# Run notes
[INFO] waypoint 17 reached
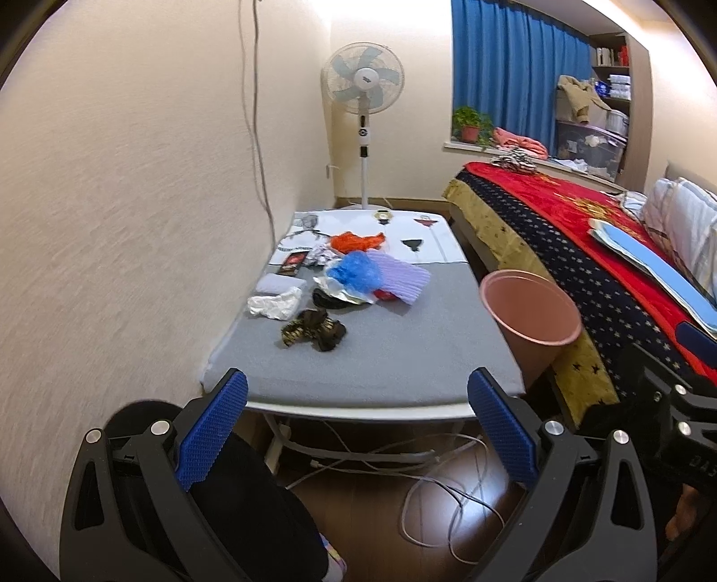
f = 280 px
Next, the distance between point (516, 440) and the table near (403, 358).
0.34 meters

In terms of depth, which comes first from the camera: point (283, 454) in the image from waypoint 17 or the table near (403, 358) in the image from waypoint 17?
the table near (403, 358) in the image from waypoint 17

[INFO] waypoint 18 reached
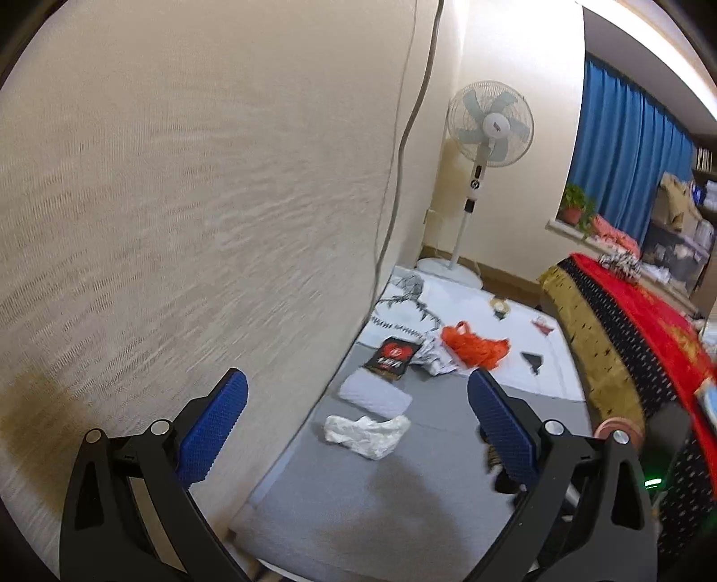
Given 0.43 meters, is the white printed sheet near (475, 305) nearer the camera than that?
no

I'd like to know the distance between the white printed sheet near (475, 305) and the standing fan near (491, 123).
0.90 meters

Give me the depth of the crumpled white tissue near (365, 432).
0.29 meters

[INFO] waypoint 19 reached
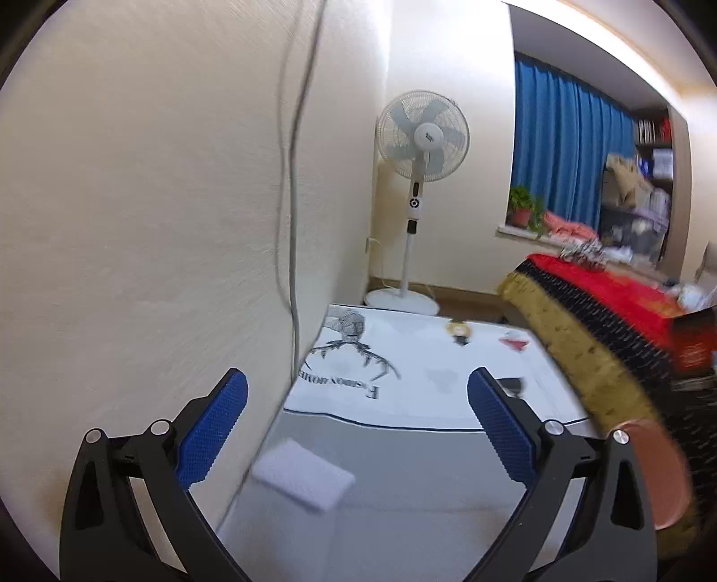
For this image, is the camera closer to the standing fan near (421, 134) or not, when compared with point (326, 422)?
no

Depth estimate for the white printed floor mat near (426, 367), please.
0.45 meters

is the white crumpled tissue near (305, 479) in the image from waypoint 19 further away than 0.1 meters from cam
yes

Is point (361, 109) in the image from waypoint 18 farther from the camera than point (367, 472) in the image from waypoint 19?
no

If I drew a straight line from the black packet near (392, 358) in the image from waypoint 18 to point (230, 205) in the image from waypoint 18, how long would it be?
0.36 meters

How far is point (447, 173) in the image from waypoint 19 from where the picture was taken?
1.17 meters

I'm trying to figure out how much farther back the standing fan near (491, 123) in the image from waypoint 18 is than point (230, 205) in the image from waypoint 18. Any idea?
0.85 meters

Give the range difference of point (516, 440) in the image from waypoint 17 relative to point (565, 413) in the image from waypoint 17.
-0.39 meters

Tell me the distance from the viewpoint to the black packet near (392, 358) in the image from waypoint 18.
0.42 meters

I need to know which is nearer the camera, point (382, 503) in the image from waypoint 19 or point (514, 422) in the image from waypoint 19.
point (514, 422) in the image from waypoint 19

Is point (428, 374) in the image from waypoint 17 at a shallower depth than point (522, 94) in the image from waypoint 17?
yes

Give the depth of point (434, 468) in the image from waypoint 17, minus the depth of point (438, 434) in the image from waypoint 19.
0.20 meters

